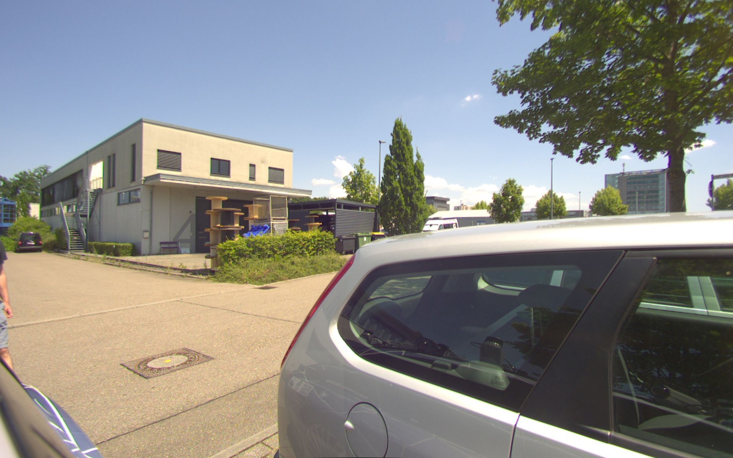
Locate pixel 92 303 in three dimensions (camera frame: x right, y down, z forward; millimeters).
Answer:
(-5971, 1638, 8494)

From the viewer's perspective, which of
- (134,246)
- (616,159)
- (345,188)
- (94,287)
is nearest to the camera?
(616,159)

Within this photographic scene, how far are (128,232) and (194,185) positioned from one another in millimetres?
6924

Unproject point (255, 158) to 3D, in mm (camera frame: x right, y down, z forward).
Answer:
(-8952, -5707, 32232)

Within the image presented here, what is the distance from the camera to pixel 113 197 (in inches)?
1209

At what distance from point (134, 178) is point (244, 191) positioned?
299 inches

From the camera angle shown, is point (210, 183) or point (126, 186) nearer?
point (210, 183)

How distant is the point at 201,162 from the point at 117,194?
7335mm

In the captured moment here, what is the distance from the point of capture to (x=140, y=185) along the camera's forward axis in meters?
26.2

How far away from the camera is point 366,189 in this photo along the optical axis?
1349 inches

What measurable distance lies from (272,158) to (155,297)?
25.7m

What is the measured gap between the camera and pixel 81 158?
3868cm

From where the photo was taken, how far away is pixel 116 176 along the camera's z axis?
3015 centimetres

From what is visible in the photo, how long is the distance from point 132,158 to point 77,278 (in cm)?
1628

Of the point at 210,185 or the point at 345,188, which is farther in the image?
the point at 345,188

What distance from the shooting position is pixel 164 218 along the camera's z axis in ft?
88.4

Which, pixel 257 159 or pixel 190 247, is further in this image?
pixel 257 159

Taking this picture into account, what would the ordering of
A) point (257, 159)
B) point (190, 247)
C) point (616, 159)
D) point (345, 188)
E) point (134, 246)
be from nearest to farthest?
point (616, 159) < point (134, 246) < point (190, 247) < point (257, 159) < point (345, 188)

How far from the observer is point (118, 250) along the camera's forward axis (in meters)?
25.3

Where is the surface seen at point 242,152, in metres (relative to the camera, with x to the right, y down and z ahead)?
(-9.74, -5.99, 31.33)

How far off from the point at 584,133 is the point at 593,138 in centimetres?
213

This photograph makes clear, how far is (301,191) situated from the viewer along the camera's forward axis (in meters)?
32.1

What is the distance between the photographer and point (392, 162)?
2695 cm
